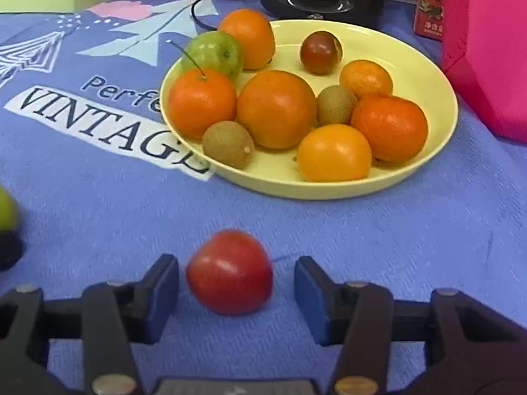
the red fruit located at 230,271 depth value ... 14.2 cm
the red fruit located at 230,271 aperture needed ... 3.2 cm
